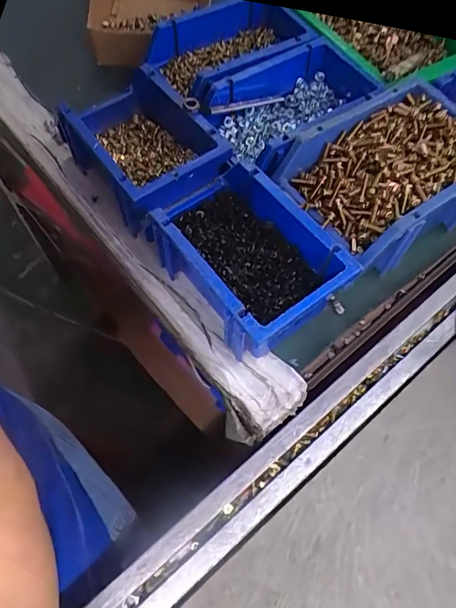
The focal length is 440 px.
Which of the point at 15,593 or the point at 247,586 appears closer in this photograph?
the point at 15,593

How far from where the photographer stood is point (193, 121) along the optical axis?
391mm

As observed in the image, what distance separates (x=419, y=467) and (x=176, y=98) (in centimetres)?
38.0

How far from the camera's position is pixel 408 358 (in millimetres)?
388

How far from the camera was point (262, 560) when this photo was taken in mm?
317

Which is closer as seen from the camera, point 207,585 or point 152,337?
point 207,585

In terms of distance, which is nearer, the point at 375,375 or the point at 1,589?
the point at 1,589

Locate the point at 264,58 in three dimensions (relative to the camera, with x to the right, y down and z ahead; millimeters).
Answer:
(40, -274, 485)

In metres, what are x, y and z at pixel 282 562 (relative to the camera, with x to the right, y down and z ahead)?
(0.040, 0.189, 0.318)

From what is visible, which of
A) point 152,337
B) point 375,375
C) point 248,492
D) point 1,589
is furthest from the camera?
point 152,337

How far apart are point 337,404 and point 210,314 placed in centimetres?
13.4

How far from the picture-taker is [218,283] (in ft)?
1.02

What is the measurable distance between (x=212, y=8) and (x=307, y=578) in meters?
0.59

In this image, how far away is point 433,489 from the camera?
1.107 ft

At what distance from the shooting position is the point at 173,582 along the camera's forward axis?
0.32 metres

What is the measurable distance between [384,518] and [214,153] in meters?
0.32

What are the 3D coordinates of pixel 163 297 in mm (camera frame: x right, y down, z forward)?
(-56, -6, 382)

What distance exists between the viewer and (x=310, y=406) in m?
0.37

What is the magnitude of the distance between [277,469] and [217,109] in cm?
33.6

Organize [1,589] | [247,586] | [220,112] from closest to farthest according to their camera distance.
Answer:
[1,589] < [247,586] < [220,112]

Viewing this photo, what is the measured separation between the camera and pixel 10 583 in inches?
10.42

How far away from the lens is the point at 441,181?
1.157 ft
